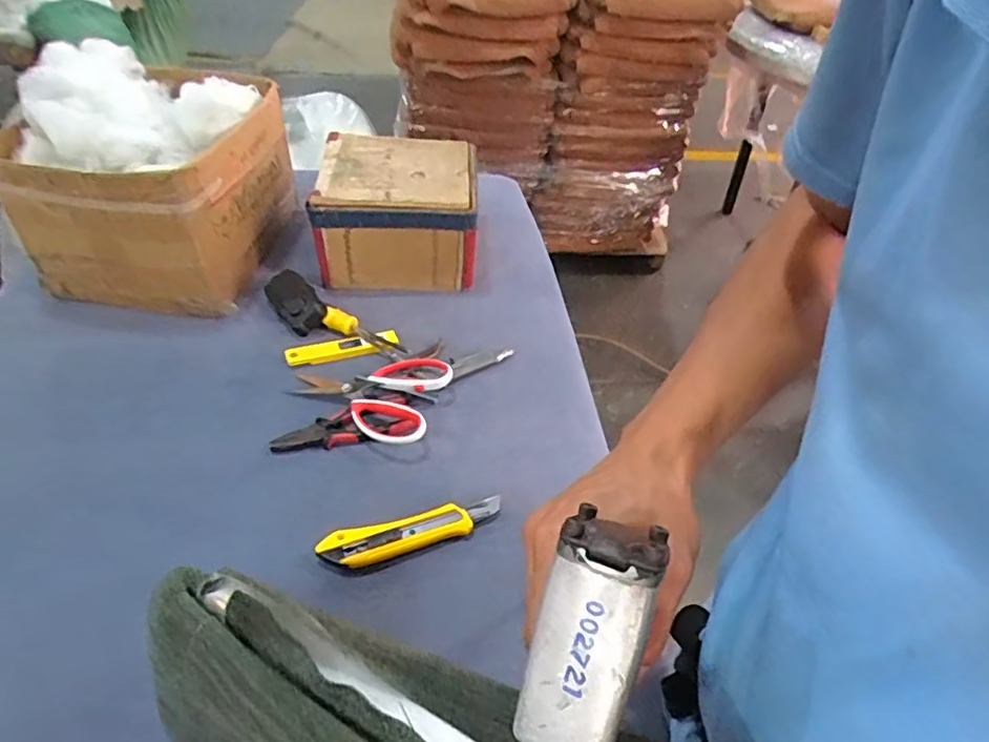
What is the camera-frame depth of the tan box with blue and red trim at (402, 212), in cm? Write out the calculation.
Edges: (305, 209), (477, 209)
True size across the line of sight ≈ 24.8 cm
Apparent size = 477 - 305 = 172 px
Focal length ≈ 630 px
Depth = focal length × true size / apparent size = 630 × 24.8 / 172 = 90.8 cm
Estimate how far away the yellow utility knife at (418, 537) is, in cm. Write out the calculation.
Edges: (316, 556), (500, 511)
True size across the line of sight ≈ 17.4 cm
Apparent size = √((500 - 316)² + (556 - 511)²) = 189 px
Depth = focal length × true size / apparent size = 630 × 17.4 / 189 = 58.0 cm
